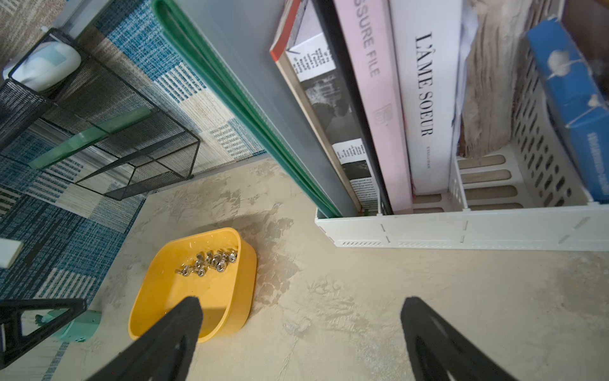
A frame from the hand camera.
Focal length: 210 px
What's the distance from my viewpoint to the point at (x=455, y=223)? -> 8.7 inches
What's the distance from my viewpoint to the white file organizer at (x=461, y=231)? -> 9.1 inches
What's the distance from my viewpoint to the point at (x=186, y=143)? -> 24.1 inches
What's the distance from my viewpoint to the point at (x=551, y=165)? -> 8.4 inches
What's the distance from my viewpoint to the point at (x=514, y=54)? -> 8.1 inches
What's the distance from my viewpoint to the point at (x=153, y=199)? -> 29.8 inches
